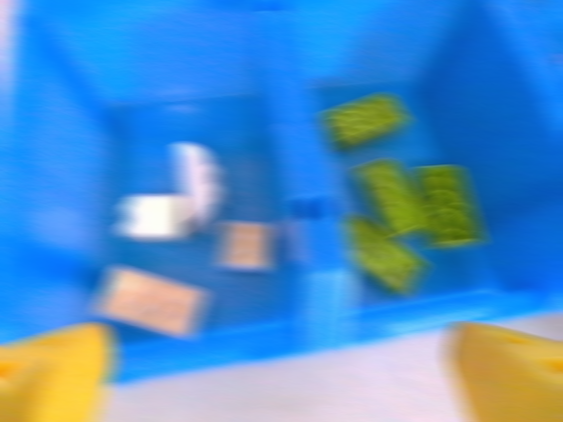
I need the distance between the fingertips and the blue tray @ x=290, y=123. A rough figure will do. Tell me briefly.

121 mm, roughly.

